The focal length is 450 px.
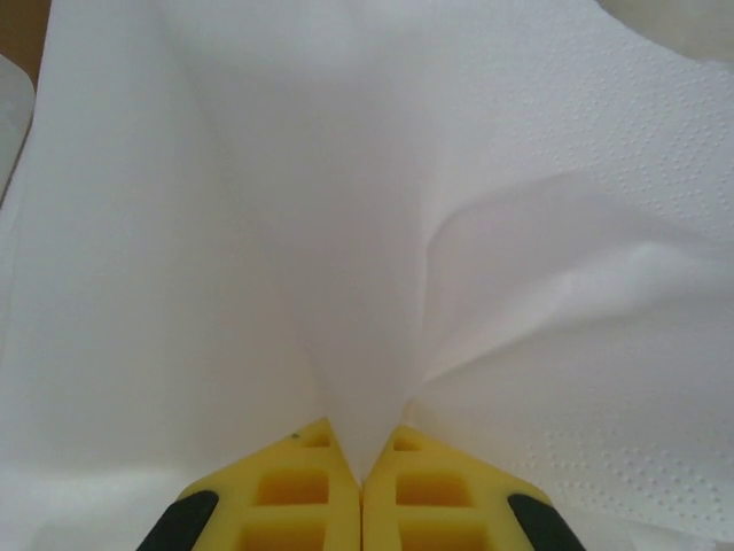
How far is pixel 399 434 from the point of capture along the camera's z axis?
83 mm

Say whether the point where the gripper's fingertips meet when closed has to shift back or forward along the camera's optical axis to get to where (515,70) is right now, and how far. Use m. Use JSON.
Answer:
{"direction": "forward", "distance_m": 0.018}

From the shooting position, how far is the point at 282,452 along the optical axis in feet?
0.25

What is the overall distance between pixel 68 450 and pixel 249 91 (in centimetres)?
8.8

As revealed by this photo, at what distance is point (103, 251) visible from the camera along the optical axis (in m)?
0.10

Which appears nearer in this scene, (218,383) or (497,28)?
(218,383)

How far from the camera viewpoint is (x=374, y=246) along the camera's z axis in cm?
9.5

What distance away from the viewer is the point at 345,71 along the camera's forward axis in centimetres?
11.0

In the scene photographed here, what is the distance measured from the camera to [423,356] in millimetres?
89

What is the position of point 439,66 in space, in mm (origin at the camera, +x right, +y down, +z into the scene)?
(20, -53, 111)

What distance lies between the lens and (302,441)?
80mm

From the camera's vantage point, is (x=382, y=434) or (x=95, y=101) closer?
(x=382, y=434)

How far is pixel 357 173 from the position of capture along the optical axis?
0.331ft

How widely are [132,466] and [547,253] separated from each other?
0.09 meters

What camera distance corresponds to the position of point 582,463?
0.08 metres

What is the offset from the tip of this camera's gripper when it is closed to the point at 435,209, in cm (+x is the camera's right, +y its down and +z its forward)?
(1.6, -5.0, 0.7)

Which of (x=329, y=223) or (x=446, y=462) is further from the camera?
(x=329, y=223)

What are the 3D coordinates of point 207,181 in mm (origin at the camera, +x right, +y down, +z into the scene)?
(-36, -23, 106)

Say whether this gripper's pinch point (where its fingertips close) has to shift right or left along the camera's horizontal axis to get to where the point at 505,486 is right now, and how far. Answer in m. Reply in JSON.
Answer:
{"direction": "right", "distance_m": 0.021}

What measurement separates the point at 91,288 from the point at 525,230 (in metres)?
0.09

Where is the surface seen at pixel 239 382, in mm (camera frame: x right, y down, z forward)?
(-24, 21, 90)

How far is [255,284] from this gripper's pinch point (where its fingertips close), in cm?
4.1

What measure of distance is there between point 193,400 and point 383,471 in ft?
0.14

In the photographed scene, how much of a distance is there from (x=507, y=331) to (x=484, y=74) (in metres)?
0.07

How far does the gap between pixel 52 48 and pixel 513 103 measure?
11.4cm
